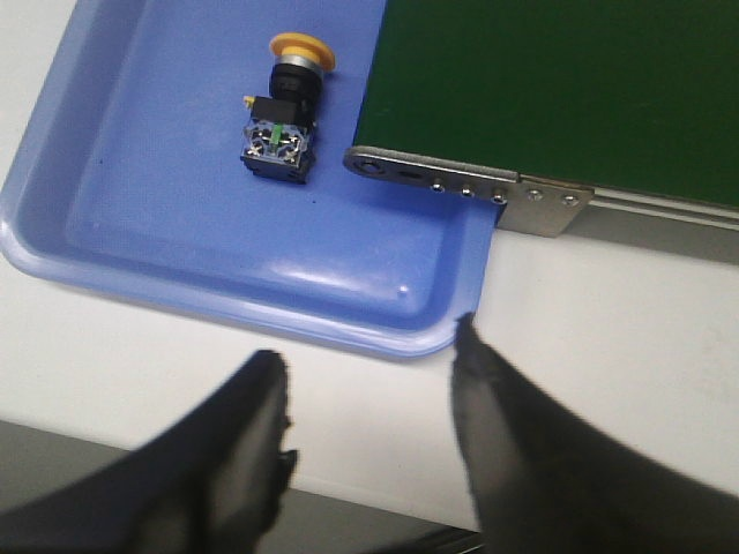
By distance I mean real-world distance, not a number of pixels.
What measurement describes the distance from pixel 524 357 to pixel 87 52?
303 mm

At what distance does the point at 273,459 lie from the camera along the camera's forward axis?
10.7 centimetres

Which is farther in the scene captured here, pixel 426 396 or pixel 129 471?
pixel 426 396

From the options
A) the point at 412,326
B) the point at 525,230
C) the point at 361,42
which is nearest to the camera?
the point at 412,326

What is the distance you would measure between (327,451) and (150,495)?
0.781ft

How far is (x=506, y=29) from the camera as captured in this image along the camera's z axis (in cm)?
27.8

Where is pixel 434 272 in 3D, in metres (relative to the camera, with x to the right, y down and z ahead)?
(0.035, 0.012, 0.309)

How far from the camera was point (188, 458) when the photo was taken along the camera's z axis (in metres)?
0.075

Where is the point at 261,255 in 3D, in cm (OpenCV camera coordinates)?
(-6.1, 0.2, 31.9)

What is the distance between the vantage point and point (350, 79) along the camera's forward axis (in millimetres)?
344

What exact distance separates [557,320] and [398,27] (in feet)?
0.570

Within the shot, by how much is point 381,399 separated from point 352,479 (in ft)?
0.136

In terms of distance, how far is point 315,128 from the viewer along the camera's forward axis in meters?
0.332

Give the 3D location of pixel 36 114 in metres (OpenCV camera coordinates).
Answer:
(-0.185, -0.076, 0.316)

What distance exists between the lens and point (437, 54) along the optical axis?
0.907 ft

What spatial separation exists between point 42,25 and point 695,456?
45.9cm

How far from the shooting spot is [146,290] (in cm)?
29.0

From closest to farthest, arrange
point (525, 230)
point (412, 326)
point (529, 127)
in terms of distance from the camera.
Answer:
point (529, 127) < point (412, 326) < point (525, 230)

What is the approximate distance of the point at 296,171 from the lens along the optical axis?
30.8 centimetres

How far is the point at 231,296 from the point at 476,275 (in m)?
0.123

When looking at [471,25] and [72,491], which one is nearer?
[72,491]

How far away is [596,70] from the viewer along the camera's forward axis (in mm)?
269

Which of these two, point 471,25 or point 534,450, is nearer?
point 534,450
